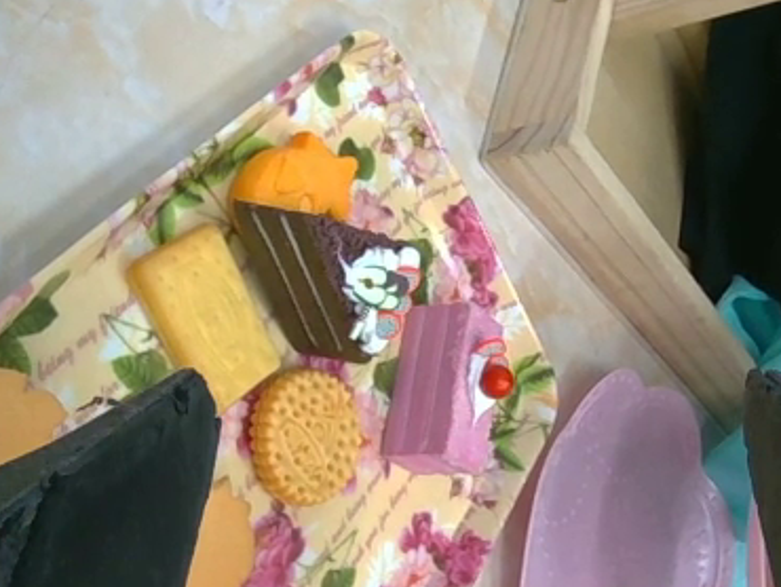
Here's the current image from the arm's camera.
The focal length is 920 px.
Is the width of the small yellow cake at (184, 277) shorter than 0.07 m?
Yes.
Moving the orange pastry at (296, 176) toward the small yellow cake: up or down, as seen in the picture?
Down.
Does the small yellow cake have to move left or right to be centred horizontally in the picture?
Right.
